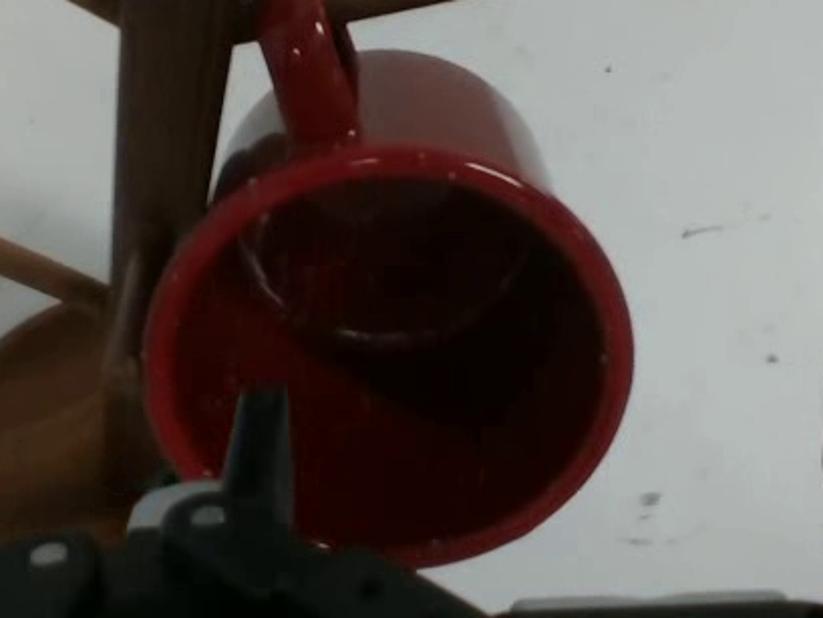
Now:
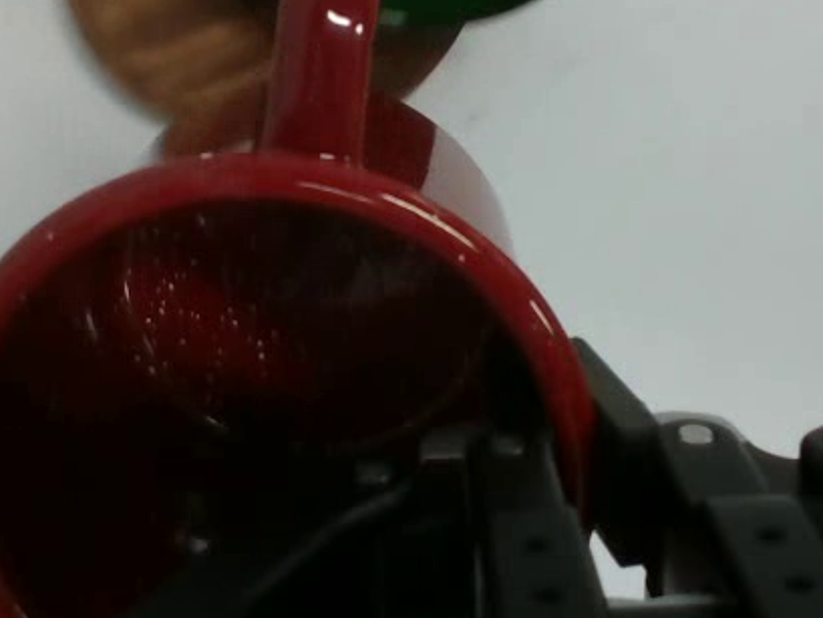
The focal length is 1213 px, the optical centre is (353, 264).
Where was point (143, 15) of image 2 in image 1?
[0, 507]
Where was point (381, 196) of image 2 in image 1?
moved
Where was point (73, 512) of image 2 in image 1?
out of view
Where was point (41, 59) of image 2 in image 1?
out of view
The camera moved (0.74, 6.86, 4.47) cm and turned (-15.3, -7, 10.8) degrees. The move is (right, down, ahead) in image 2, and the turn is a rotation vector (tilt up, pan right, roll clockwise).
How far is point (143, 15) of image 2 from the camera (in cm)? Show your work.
Match in image 1: (0, 507)
Lens distortion: small
With the camera's turn undone = (0, 507) rotated by (15.3, 7, -10.8) degrees = (181, 224)
Disparity in y = 224 − 15 = 209 px
Pixels from centre = 224 − 264 = -40 px
Depth = (focal length × move down − pixels from centre × move ahead) / disparity = (1213 × 6.86 − (-40) × 4.47) / 209 = (8321.18 − (-178.8)) / 209 = 8499.98 / 209 = 40.7 cm
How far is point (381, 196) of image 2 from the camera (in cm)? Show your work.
Match in image 1: it moved, so can't triangulate
Depth ≈ 15.7 cm
